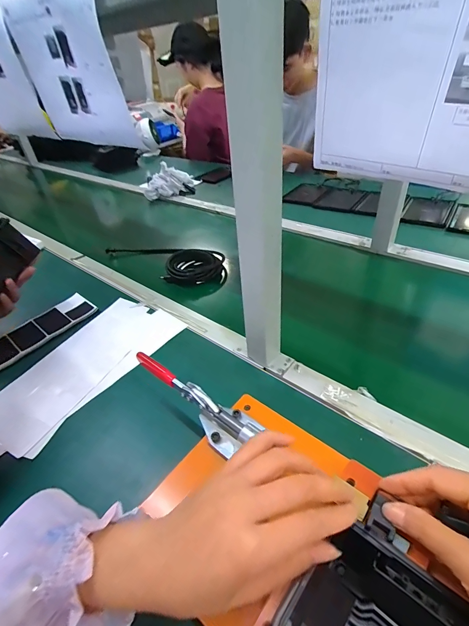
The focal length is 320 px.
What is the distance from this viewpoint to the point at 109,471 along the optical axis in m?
0.436

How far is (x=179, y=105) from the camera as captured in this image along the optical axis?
1.719 m

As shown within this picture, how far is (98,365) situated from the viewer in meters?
0.612

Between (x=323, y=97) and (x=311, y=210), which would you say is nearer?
(x=323, y=97)

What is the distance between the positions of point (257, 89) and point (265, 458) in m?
0.320

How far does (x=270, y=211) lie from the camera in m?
0.373

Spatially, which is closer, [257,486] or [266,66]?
[257,486]

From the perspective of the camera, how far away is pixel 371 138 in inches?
11.13

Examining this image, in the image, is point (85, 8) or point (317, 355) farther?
point (317, 355)

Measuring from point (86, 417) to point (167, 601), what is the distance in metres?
0.339

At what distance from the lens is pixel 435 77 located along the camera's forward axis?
23.3 centimetres

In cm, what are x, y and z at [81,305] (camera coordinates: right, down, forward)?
(-32.6, -1.6, 69.5)

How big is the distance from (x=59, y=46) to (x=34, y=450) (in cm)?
59.4

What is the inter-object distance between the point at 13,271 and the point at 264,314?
458 millimetres

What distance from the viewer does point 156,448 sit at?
0.450 metres

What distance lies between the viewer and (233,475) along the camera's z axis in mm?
238

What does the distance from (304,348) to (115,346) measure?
47.0cm

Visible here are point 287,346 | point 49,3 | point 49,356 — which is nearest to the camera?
point 49,3

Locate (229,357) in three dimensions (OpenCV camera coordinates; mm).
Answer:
(-9, 74, 550)

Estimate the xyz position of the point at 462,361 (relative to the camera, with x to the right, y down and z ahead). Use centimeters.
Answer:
(97.0, 20.5, 138.0)

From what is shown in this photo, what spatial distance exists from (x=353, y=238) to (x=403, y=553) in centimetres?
68.3

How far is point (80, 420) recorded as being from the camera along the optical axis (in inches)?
19.34

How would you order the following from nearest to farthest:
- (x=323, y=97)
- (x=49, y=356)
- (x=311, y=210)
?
(x=323, y=97), (x=49, y=356), (x=311, y=210)
